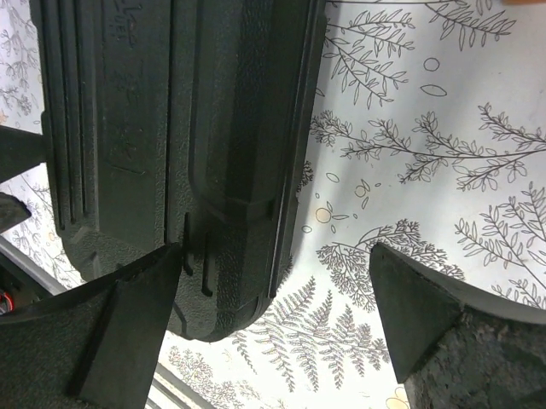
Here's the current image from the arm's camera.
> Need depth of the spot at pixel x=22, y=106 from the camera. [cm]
30 cm
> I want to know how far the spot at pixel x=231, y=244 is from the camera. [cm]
14 cm
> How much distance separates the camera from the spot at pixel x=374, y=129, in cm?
17 cm
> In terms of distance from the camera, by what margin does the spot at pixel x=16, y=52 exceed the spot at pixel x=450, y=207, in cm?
13 cm
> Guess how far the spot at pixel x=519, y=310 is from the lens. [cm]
7 cm
